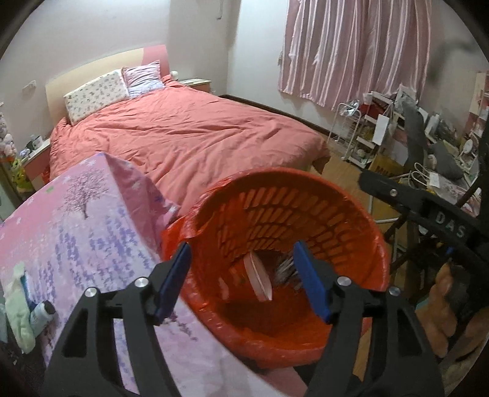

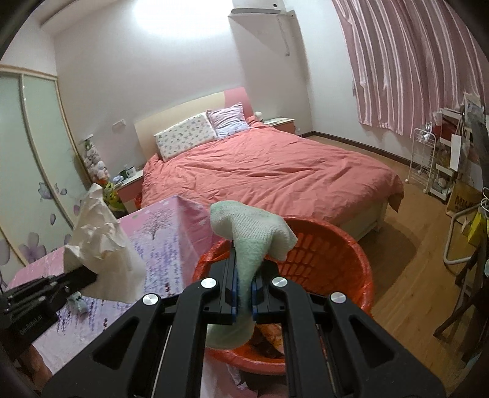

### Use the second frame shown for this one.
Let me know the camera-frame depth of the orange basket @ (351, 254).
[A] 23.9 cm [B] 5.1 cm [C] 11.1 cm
A

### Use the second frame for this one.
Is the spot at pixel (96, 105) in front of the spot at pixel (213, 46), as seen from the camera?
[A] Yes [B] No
A

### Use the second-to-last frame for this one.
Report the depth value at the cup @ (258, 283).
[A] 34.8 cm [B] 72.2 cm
A

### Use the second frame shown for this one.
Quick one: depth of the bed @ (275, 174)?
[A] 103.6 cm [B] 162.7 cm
A

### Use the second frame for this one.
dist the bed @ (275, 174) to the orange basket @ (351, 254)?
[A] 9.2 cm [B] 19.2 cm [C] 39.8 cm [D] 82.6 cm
D

